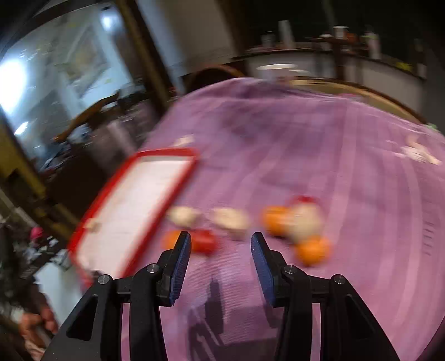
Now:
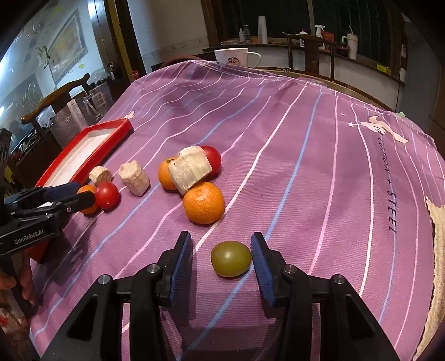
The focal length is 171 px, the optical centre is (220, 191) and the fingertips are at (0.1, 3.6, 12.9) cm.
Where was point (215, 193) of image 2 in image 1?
[324, 243]
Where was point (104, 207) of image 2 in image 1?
[207, 253]
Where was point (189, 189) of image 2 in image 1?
[305, 241]
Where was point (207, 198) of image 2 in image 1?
[320, 248]
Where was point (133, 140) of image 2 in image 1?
[206, 174]
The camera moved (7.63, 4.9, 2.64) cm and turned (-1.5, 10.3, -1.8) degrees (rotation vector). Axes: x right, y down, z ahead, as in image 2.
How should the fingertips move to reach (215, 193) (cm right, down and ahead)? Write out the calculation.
Same point in image 1: (324, 243)
Lens distortion: too large to triangulate
Estimated depth: about 13.4 cm
Right of the camera = (x - centre x) * depth / focal length = (215 - 220) * 13.4 / 171 = -0.4 cm
Down from the camera = (y - centre y) * depth / focal length = (193 - 191) * 13.4 / 171 = 0.2 cm
Offset = (right, down, depth) - fingertips = (-0.4, 0.2, 13.4) - (0.1, 3.6, 12.9) = (-0.5, -3.4, 0.5) cm
If I closed now, would that point be between the fingertips? no
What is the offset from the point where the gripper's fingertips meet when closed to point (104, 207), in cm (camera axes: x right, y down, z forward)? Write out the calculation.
Same point in image 1: (207, 253)
Lens distortion: too large to triangulate
Estimated depth: about 16.0 cm
Right of the camera: about -13.0 cm
Down from the camera: about 1.9 cm
Offset = (right, down, depth) - fingertips = (-13.0, 1.9, 16.0) - (0.1, 3.6, 12.9) = (-13.1, -1.7, 3.1) cm
If I closed now, would that point be between the fingertips? no
